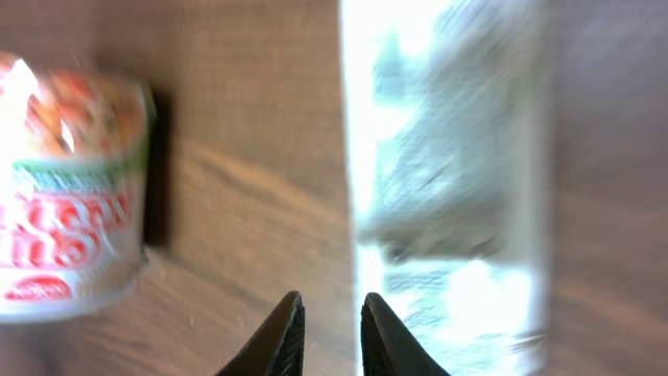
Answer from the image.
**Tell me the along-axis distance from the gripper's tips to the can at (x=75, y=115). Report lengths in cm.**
6.5 cm

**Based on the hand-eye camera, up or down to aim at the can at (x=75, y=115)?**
up

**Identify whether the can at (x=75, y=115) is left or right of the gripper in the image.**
left

